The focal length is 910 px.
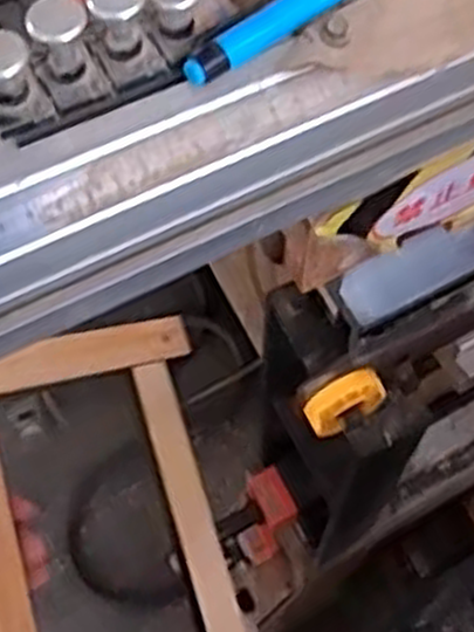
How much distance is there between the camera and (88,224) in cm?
30.8

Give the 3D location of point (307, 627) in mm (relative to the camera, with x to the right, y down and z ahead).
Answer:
(113, 483, 1535)

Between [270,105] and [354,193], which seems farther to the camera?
[354,193]

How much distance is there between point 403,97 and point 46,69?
0.434ft

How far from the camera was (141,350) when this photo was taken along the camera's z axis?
60.7cm

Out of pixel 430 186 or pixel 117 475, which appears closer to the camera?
pixel 430 186

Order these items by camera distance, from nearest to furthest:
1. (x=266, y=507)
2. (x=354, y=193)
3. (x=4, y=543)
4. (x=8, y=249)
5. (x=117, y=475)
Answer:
(x=8, y=249), (x=354, y=193), (x=4, y=543), (x=266, y=507), (x=117, y=475)

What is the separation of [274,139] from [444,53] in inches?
2.83

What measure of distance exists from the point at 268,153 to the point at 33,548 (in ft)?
1.025

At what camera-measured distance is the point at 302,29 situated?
320 millimetres

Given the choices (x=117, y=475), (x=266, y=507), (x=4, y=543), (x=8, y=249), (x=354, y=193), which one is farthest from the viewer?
(x=117, y=475)

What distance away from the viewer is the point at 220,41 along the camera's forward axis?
1.012 ft

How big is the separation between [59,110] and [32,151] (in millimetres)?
17

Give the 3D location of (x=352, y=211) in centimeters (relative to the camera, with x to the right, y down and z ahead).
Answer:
(5.2, -4.6, 40.1)

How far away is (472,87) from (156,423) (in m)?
0.325

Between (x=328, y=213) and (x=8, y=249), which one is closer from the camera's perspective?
(x=8, y=249)

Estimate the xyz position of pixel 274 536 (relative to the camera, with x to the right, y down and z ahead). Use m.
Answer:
(0.042, 0.236, 1.049)

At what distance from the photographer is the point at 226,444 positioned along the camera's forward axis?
1549 millimetres

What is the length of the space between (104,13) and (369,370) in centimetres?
32.0

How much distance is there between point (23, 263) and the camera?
30.8cm

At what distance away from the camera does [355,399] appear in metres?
0.547

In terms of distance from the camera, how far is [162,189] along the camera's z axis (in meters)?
0.312

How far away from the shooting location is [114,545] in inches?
60.83
